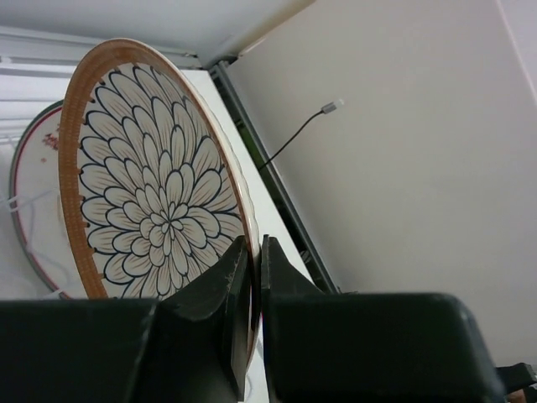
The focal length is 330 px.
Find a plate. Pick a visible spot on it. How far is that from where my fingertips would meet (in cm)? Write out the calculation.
Where the fingertips would meet: at (256, 242), depth ≈ 14.9 cm
Plate: at (34, 186), depth ≈ 31.6 cm
Ahead = object depth - fingertip depth = 31.6 - 14.9 = 16.7 cm
Right of the fingertips ≈ -22.3 cm
Down from the fingertips ≈ -3.3 cm
Total distance = √(ahead² + right² + down²) = √(16.7² + (-22.3)² + (-3.3)²) = 28.1 cm
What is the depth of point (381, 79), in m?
0.770
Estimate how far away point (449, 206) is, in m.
0.792
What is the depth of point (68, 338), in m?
0.031
